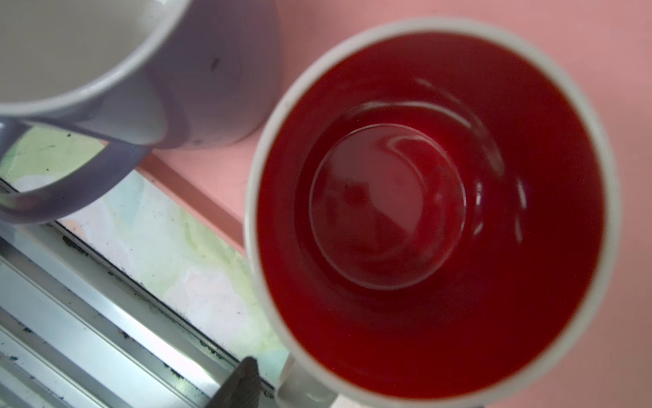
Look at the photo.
Guess how far the empty lavender mug at pixel <212, 67> is from the lens.
It's 7.9 cm away.
What is the distance between the camera and the salmon-pink rectangular tray at pixel <630, 67>?
Estimated at 13.3 cm.
At what distance from the camera does the surface at <228, 362> appear?
16.1 cm.
Looking at this photo, what's the depth of the surface at <19, 249>?
The depth is 16.5 cm.
As seen in the photo, which lies farther from the camera: the surface at <442, 196> or the surface at <178, 213>?
The surface at <178, 213> is the farther one.
